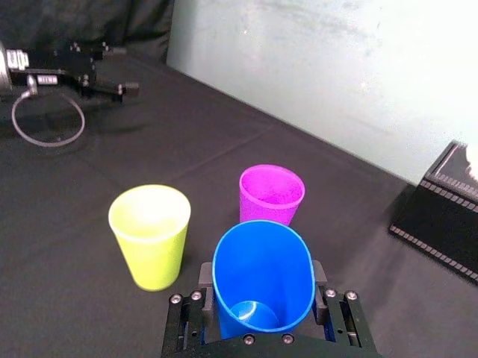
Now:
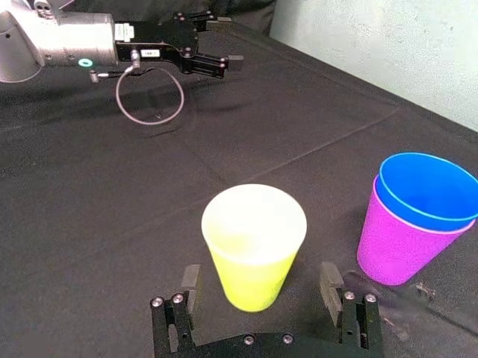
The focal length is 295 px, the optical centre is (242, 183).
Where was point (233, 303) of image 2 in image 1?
[141, 287]
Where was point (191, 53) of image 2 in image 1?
[89, 81]
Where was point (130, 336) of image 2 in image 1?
[47, 328]
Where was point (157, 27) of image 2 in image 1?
[53, 57]
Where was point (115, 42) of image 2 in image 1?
[8, 69]
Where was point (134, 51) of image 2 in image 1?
[30, 77]
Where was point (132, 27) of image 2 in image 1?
[26, 56]
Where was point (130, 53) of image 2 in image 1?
[26, 79]
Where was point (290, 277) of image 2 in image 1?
[188, 260]
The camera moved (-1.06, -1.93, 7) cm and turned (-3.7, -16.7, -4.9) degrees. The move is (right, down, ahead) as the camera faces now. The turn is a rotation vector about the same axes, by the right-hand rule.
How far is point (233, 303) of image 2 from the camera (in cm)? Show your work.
Same point in image 1: (141, 287)
Lens distortion: small
Without the rotation = (141, 287) rotated by (3.7, 16.7, 4.9) degrees = (225, 256)
Shift in y = 256 - 303 = -47 px
Pixels from centre = 256 - 183 = 73 px
Depth = (focal length * move down - pixels from centre * move ahead) / shift = (295 * (-1.93) - 73 * 7) / (-47) = (-569.35 - 511) / (-47) = -1080.35 / (-47) = 23.0 cm
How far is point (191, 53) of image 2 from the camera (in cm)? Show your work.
Same point in image 1: (89, 81)
Lens distortion: small
Without the rotation = (89, 81) rotated by (3.7, 16.7, 4.9) degrees = (193, 62)
Shift in y = 62 - 53 = 9 px, too small to triangulate
Depth ~ 34.4 cm
